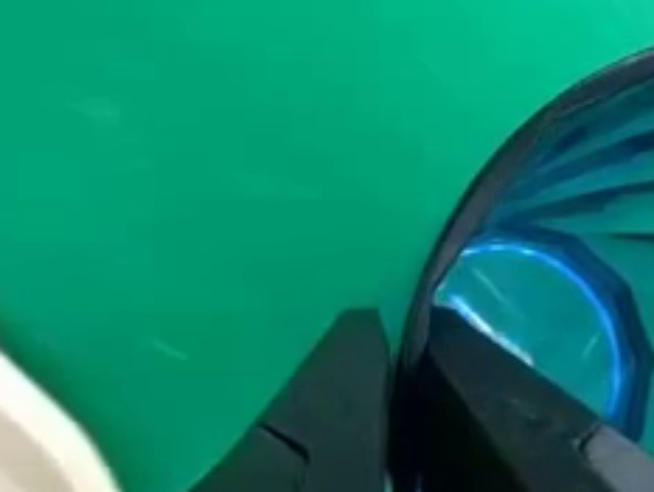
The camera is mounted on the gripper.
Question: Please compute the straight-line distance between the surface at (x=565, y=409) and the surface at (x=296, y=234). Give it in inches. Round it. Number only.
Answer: 7

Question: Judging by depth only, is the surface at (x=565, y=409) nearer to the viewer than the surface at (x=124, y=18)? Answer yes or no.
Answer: Yes.

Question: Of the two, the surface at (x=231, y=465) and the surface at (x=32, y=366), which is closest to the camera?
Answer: surface at (x=231, y=465)

